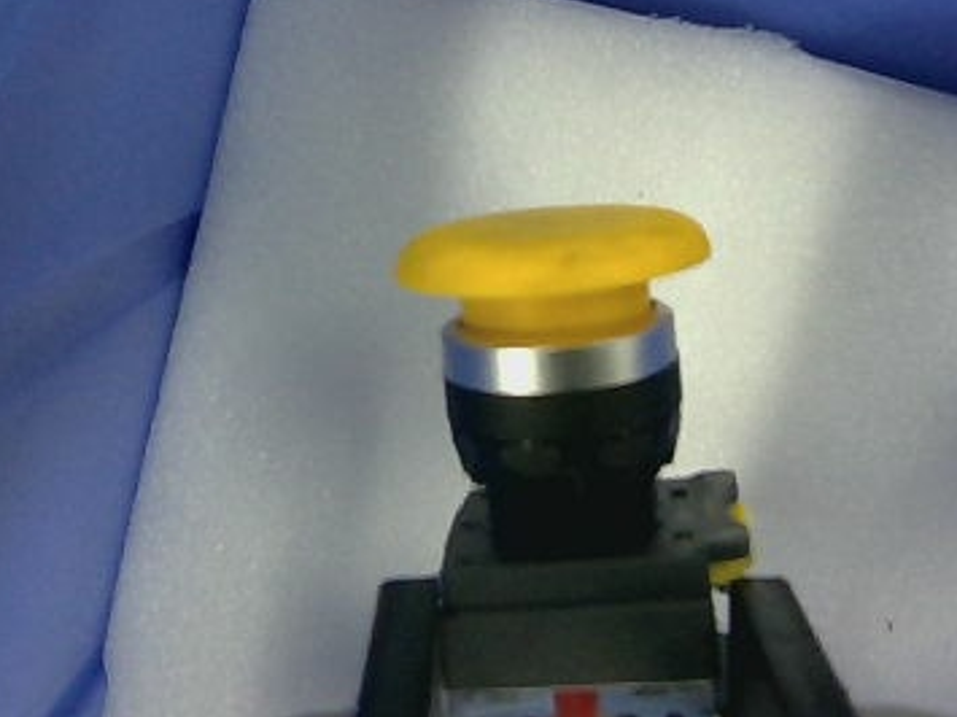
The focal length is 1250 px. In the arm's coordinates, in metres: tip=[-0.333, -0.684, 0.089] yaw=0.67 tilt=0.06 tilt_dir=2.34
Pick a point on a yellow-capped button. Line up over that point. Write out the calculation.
Yellow-capped button: pixel (548, 276)
Going straight down, the gripper lands at: (582, 653)
Offset right in the picture ≈ -0.004 m
Offset up in the picture ≈ 0.050 m
Picture right, in the arm's axes = (cos(yaw), sin(yaw)) = (cos(0.67), sin(0.67)) = (0.784, 0.621)
Picture up, in the arm's axes = (-sin(yaw), cos(yaw)) = (-0.621, 0.784)
Move = offset right · picture right + offset up · picture up = -0.004 · (0.784, 0.621) + 0.050 · (-0.621, 0.784) = (-0.034, 0.037) m
Target = tip + move = (-0.333, -0.684) + (-0.034, 0.037) = (-0.367, -0.647) m
Length of the move = √((-0.034)² + 0.037²) = 0.050 m
Lined up to begin with (within 0.02 m)? 0.050 ≥ 0.02, so no
